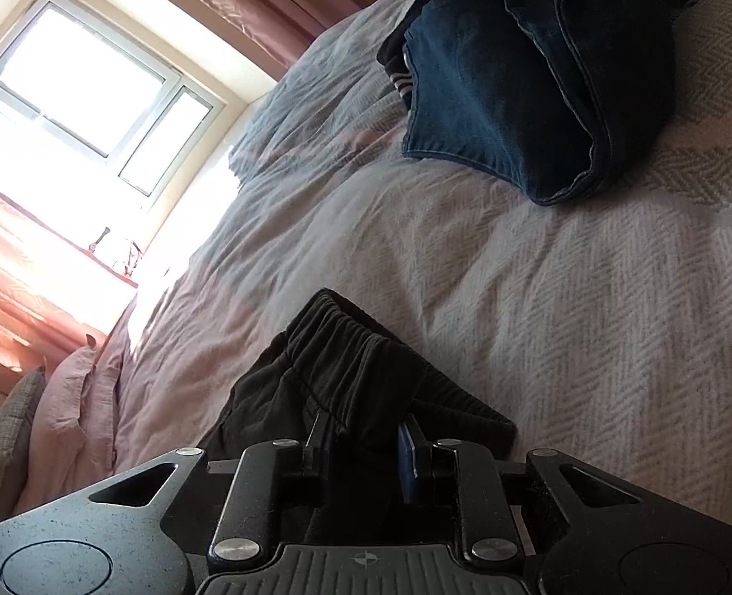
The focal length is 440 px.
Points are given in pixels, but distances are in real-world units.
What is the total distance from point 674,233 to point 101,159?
2.652 m

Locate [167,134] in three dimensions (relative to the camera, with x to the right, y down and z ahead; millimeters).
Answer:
(-1182, -984, 2326)

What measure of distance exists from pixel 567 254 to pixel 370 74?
22.79 inches

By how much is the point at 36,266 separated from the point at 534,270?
1947mm

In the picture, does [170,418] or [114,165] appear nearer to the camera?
[170,418]

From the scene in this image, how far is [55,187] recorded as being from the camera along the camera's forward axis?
1965 mm

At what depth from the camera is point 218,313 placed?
629mm

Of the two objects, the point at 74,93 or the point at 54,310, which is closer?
the point at 54,310

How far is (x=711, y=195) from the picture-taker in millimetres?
158

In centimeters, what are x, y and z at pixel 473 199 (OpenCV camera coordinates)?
(7.9, -7.2, 31.1)

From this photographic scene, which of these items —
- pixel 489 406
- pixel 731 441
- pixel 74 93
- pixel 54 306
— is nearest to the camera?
pixel 731 441

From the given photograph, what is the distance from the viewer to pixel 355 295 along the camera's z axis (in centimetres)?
34.2

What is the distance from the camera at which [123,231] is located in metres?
2.219

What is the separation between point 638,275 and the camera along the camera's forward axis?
171mm

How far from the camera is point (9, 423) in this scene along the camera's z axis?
740mm

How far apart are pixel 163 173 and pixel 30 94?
1.015 meters

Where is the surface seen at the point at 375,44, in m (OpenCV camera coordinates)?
(0.018, -0.517, 0.795)

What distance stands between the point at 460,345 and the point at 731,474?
163mm

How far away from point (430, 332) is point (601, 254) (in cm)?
11.8

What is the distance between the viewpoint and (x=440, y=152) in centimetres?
37.9

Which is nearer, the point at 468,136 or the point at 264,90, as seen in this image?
the point at 468,136

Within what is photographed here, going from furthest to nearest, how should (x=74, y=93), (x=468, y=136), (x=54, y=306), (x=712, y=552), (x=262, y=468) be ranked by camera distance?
(x=74, y=93) → (x=54, y=306) → (x=468, y=136) → (x=262, y=468) → (x=712, y=552)

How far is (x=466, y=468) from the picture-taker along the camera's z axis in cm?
8.1
